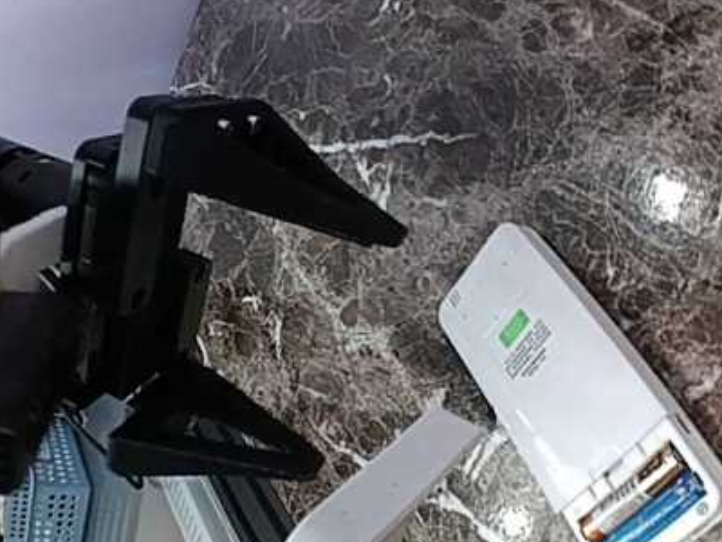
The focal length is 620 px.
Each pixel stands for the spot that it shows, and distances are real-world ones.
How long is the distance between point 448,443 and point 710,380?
0.440 ft

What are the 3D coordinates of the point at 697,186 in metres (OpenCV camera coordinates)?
(0.117, -0.029, 0.192)

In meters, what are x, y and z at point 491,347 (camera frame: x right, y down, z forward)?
(0.051, 0.029, 0.235)

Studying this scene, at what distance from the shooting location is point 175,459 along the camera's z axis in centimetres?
21.1

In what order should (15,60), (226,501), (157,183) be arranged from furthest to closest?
(15,60) > (226,501) > (157,183)

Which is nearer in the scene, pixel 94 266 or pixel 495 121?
pixel 94 266

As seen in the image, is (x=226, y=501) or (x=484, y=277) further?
(x=226, y=501)

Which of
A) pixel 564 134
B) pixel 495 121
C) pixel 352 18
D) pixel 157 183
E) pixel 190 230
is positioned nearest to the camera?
pixel 157 183

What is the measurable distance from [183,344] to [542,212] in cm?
15.6

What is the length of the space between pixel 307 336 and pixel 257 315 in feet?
0.24

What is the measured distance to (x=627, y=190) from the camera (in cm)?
21.6

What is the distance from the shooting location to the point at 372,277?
0.33 meters

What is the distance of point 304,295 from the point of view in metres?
0.38

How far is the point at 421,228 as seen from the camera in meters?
0.30

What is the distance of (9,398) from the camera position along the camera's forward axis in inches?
4.65

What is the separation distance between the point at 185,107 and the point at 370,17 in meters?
0.24

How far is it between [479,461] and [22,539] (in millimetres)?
941

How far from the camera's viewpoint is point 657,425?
0.577ft

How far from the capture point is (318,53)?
1.381ft

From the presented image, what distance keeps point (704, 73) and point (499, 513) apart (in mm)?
186

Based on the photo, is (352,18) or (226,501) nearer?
(352,18)

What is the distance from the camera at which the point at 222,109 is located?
18.7 centimetres

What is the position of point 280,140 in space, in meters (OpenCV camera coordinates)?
(-0.027, -0.044, 0.205)
